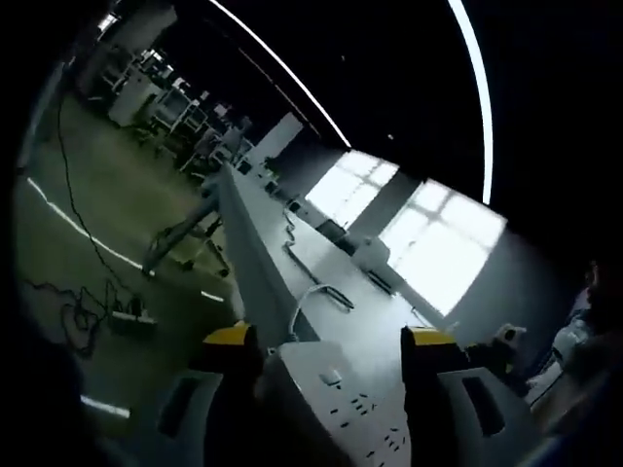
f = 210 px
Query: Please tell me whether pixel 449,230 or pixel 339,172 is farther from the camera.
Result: pixel 339,172
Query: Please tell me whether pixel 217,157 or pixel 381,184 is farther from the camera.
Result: pixel 381,184
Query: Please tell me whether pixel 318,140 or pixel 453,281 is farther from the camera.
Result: pixel 318,140
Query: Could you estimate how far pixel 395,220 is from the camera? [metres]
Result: about 3.41m
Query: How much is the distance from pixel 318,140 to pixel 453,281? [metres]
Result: about 5.13m
